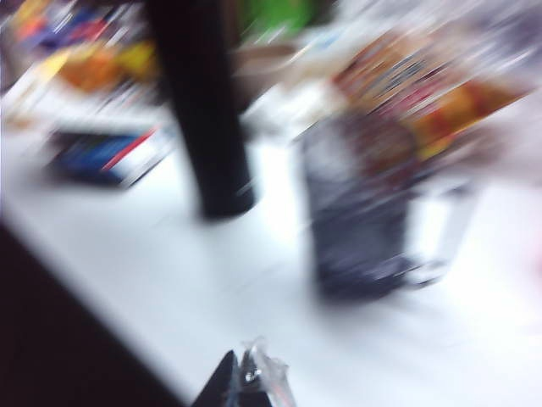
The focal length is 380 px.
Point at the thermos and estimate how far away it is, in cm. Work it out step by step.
Location: (203, 110)
Endpoints: (173, 112), (235, 97)
Size in pixels = sqrt((235 - 173)**2 + (112 - 97)**2) = 64 px
Physical size ~ 4.9 cm
Depth = focal length * physical size / size in pixels = 380 * 4.9 / 64 = 29.1 cm
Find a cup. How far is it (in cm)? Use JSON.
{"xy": [363, 203], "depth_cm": 21.1}
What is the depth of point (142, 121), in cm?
53.9
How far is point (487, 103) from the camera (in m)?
0.333
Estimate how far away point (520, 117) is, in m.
0.349
